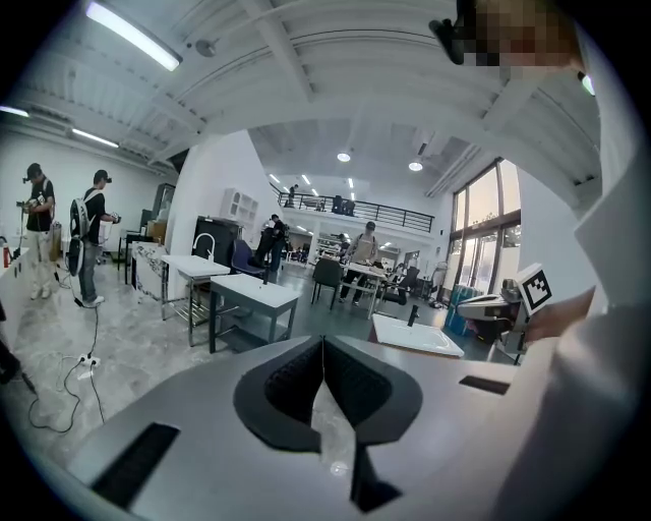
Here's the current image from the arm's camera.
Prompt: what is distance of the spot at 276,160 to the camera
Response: 6406 mm.

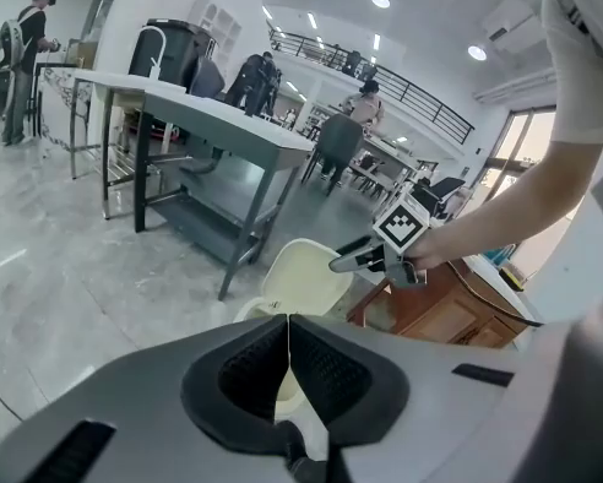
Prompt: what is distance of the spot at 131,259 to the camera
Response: 718 mm.

